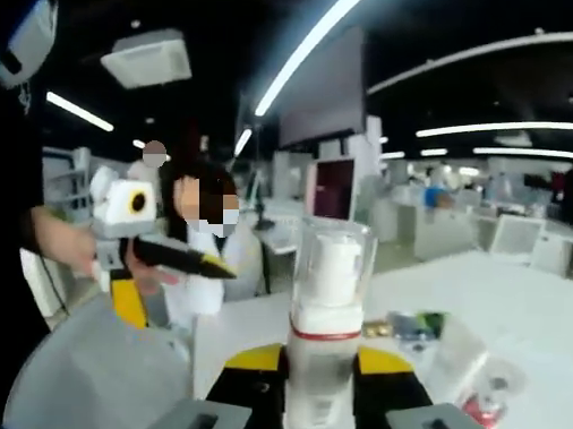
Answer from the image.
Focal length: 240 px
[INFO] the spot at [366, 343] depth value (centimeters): 38.8
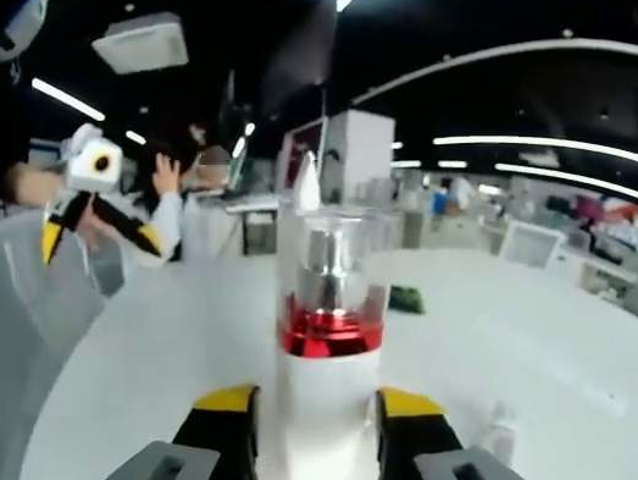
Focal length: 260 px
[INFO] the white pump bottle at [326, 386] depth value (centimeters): 7.9
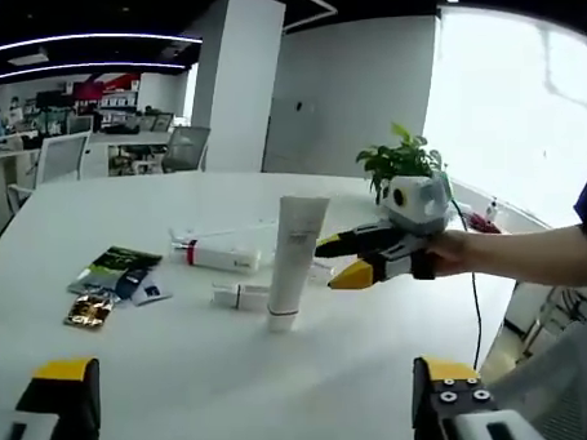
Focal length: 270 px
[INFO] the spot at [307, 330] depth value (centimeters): 36.2
